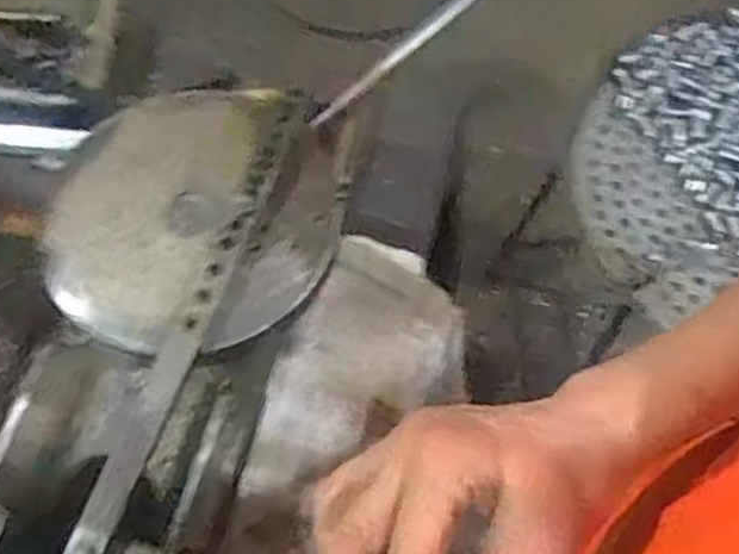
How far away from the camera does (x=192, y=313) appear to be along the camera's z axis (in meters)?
0.535

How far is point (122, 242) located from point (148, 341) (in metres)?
0.069

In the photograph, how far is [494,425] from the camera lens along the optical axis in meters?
0.304

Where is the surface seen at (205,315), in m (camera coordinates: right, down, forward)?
(-0.099, 0.023, 0.537)

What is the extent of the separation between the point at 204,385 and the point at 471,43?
993 mm

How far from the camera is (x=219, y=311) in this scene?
1.774ft

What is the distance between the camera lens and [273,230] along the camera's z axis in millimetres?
563

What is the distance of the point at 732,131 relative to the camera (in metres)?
0.843

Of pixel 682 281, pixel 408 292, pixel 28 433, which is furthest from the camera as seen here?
pixel 682 281

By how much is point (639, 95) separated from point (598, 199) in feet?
0.400

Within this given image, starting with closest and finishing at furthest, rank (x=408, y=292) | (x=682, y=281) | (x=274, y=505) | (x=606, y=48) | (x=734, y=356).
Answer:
1. (x=734, y=356)
2. (x=274, y=505)
3. (x=408, y=292)
4. (x=682, y=281)
5. (x=606, y=48)

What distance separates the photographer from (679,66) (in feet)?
2.838

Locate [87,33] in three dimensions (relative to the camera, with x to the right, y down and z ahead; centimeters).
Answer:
(-25.7, -22.3, 81.7)

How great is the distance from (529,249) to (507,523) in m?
1.165

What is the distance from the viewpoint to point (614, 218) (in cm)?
81.8

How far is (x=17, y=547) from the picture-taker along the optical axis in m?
0.521

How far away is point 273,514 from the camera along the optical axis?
61.0cm

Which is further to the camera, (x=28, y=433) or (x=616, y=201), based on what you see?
(x=616, y=201)

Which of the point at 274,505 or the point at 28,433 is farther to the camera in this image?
the point at 274,505

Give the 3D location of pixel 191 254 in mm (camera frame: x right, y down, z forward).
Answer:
(-112, -14, 556)

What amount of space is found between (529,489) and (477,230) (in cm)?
116.2

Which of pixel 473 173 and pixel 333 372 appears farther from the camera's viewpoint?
pixel 473 173

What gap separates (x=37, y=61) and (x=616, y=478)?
0.672 metres
